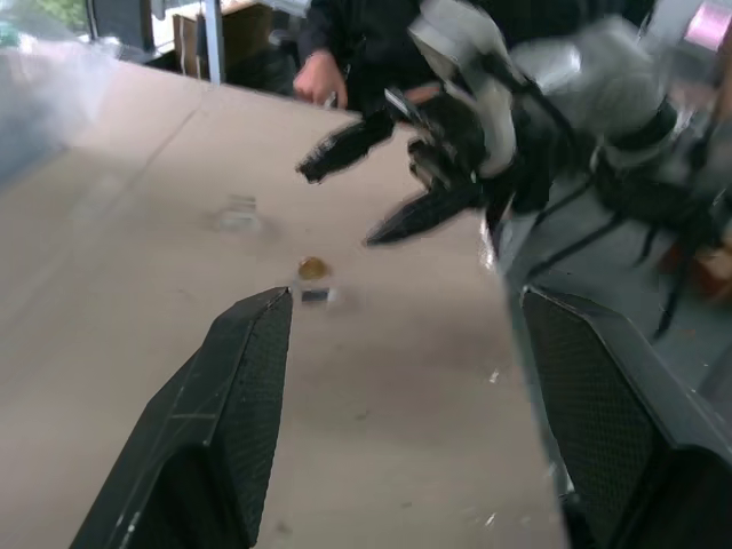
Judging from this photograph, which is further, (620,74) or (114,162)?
(114,162)

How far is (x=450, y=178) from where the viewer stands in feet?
0.912

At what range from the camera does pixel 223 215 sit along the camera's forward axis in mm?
438

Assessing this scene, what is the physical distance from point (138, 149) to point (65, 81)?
0.091m

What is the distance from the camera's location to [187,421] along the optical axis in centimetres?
6.0

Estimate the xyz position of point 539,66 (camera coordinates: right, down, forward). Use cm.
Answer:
(11.1, -13.8, 29.5)

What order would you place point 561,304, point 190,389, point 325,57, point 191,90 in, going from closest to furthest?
point 190,389 < point 561,304 < point 191,90 < point 325,57

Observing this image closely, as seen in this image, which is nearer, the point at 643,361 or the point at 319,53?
the point at 643,361

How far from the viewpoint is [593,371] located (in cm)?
7.1

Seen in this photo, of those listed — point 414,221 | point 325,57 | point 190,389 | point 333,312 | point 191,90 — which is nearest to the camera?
point 190,389

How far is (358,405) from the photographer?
1.063 ft

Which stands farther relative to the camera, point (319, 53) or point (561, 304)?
point (319, 53)

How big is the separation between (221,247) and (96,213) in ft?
0.374

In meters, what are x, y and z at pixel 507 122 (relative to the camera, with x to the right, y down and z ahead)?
(0.079, -0.088, 0.258)

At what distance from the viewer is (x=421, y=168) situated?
11.56 inches

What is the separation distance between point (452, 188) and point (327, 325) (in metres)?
0.159

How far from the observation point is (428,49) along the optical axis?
24.5cm

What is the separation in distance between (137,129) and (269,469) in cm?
53.5

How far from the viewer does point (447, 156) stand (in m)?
0.278

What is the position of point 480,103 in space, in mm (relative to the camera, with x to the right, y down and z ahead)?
(63, -98, 254)

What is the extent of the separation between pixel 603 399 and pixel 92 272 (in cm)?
37.4

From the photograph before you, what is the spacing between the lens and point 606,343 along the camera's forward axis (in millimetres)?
69

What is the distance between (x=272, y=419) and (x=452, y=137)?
0.719 feet
